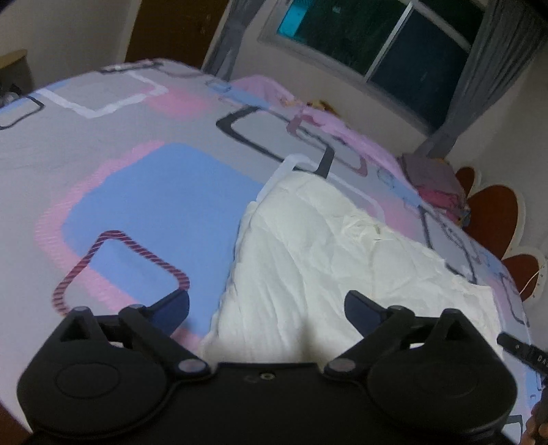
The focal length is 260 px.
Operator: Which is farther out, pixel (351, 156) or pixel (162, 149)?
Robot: Pixel (351, 156)
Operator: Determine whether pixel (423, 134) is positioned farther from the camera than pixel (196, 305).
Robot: Yes
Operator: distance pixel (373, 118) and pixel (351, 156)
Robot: 1420 millimetres
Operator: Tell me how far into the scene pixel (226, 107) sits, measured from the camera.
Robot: 545 millimetres
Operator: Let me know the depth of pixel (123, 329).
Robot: 80 millimetres
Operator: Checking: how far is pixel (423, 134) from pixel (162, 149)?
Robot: 2130 millimetres
